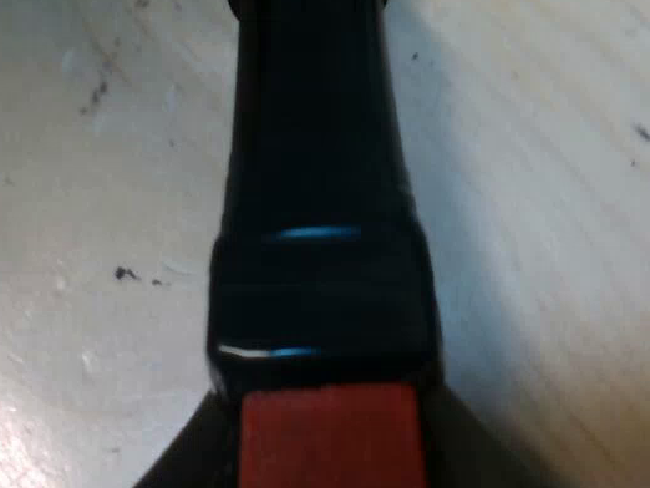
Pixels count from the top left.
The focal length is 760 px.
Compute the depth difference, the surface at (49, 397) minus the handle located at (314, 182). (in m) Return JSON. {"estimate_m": 0.041}
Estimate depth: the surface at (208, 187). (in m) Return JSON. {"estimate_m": 0.147}
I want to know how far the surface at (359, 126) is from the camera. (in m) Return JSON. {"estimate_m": 0.098}
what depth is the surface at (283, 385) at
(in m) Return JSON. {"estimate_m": 0.084}
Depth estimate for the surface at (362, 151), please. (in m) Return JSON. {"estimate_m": 0.096}
